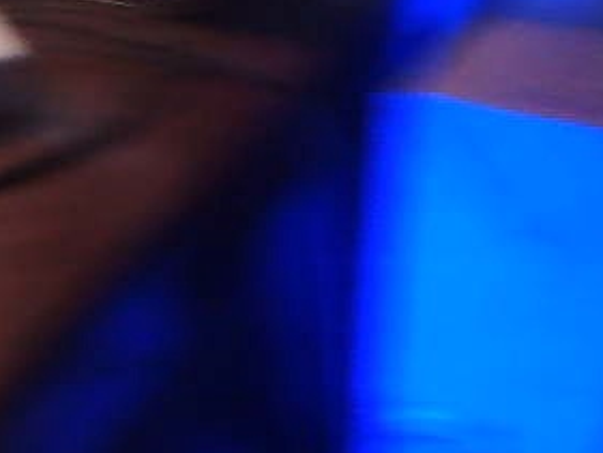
[request] point (187, 144) or point (56, 415) nearer to camera
[reply] Point (56, 415)
[request] From this vantage point, how far off is point (460, 230)?
[reply] 15.6 inches
[request] Is the distance from the camera to point (159, 383) greater than the distance to point (511, 430)?
[reply] No
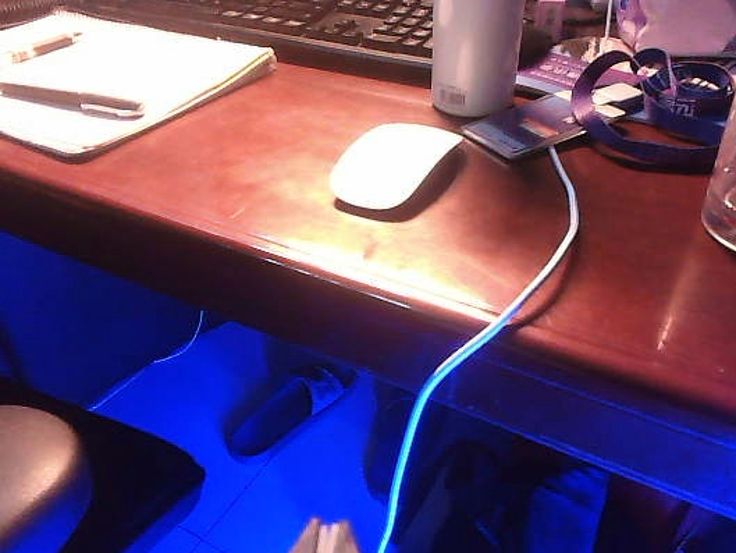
[request] point (327, 145) or point (566, 335) nearer to camera
[reply] Point (566, 335)
[request] From this vantage point, how far off is point (194, 449)?
[reply] 46.0 inches
[request] Is the distance from the camera to point (484, 81) greater than the distance to point (573, 433)?
[reply] Yes
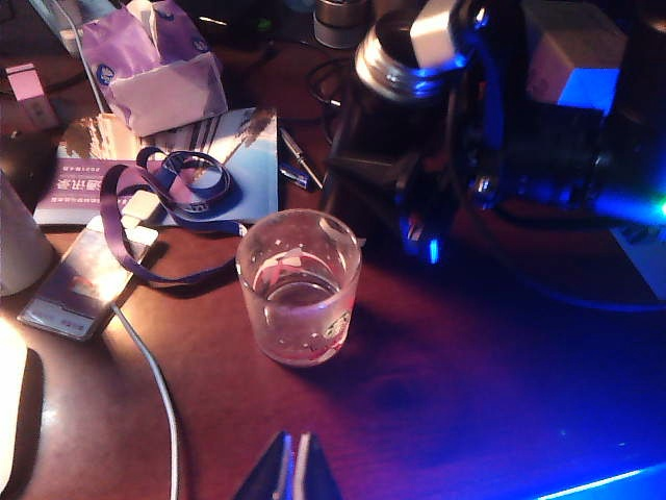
[request] the tissue pack at (161, 68) or the table at (468, 396) nearer to camera
[reply] The table
[request] From this vantage point, how far off is the lanyard at (172, 188)?
[reply] 16.8 inches
[request] Is the distance from the camera to point (39, 28) greater than the distance to point (307, 182)?
[reply] Yes
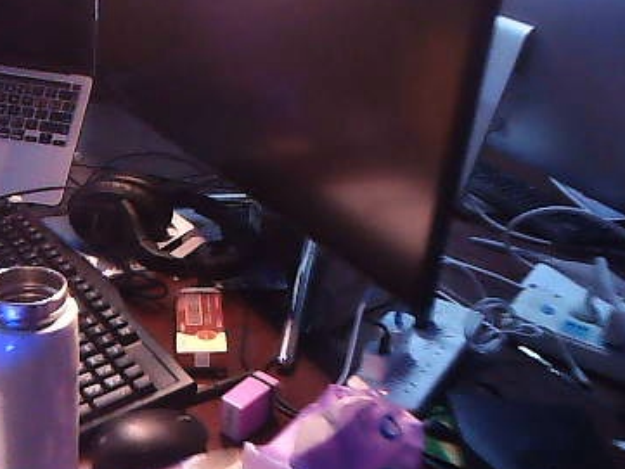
[request] point (142, 44) or point (355, 184) nearer to camera
[reply] Point (355, 184)
[request] From this vantage point, how far off is the black keyboard at (113, 348)?
[reply] 30.0 inches
[request] Is the distance from the camera to the dark monitor at (303, 47) greater than the distance to point (489, 94)?
[reply] No
